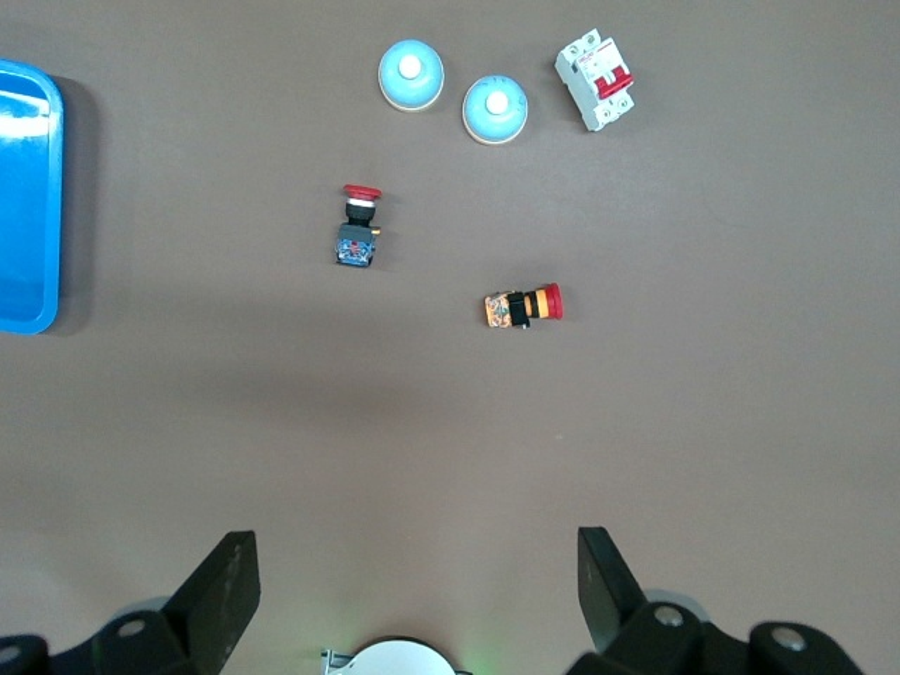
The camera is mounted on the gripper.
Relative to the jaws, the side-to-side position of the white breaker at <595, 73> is 0.14m right.
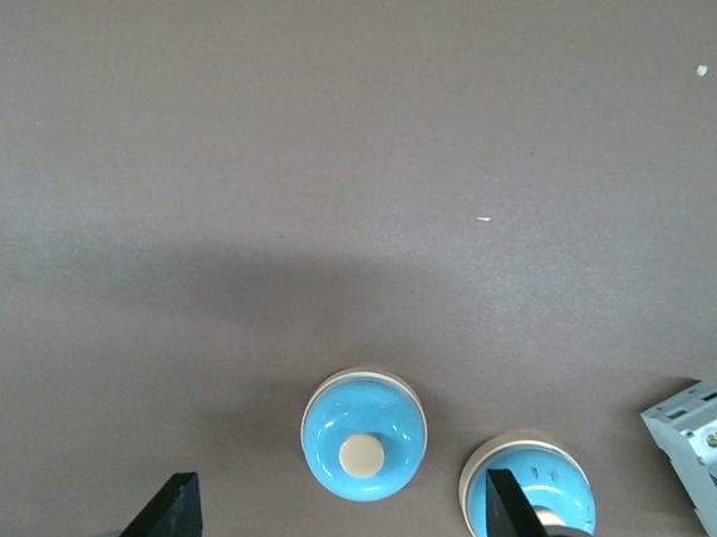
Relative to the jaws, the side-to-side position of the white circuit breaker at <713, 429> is 0.15m right.
